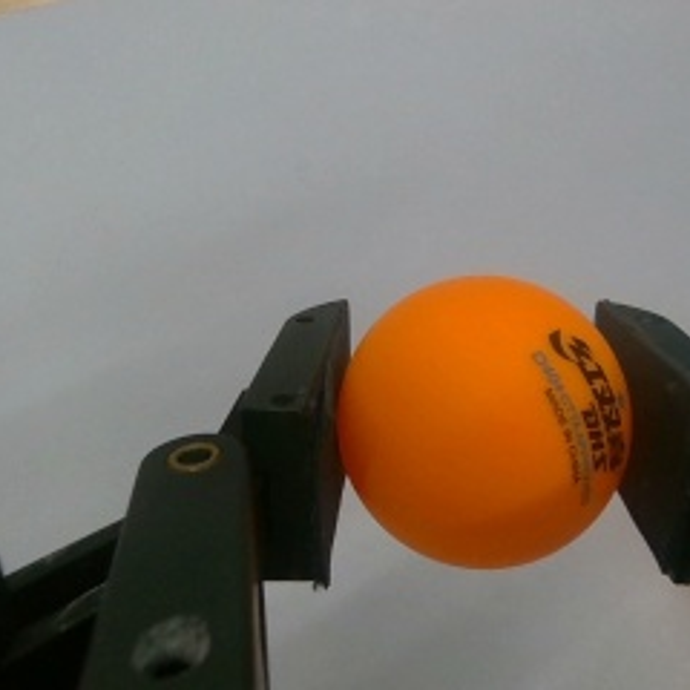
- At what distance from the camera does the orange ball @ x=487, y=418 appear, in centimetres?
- 7.9 centimetres
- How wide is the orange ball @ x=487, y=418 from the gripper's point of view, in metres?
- 0.040 metres
